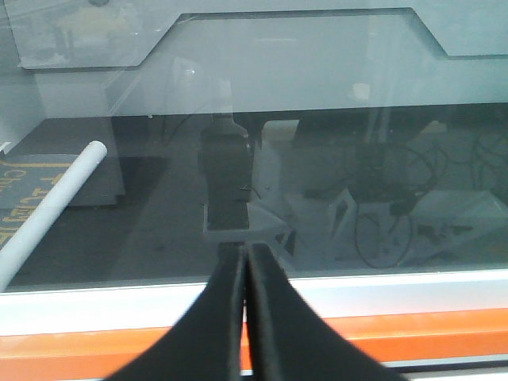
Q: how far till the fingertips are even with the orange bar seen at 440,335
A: Still 12.8 cm.
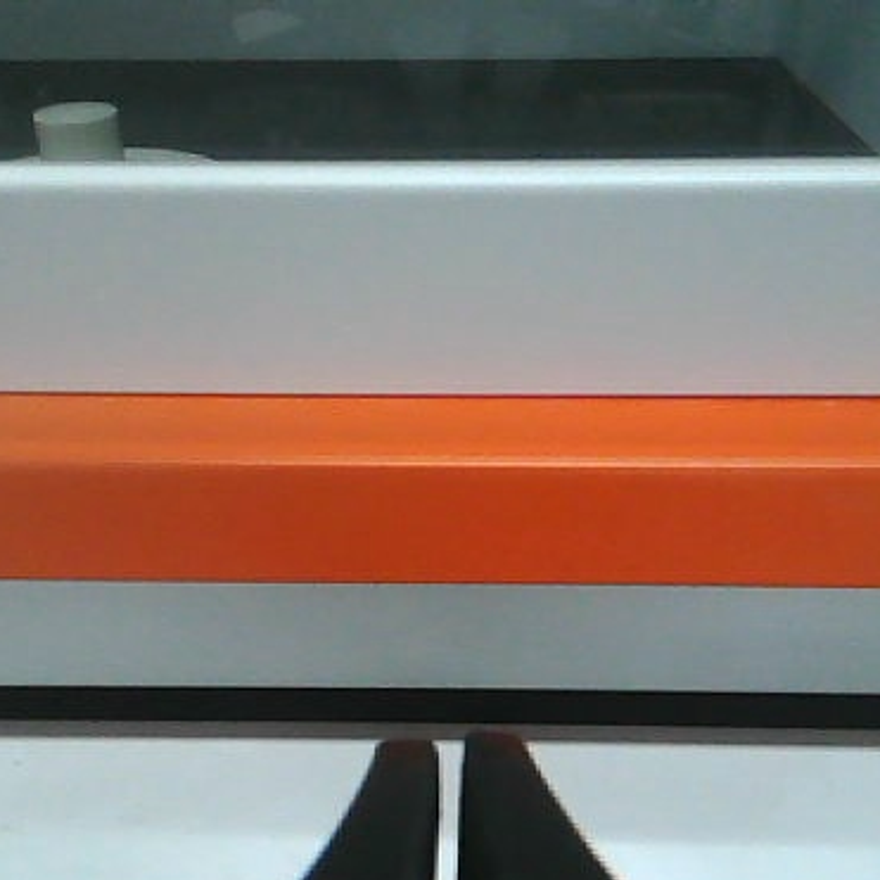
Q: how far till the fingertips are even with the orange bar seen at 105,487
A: Still 8.4 cm.
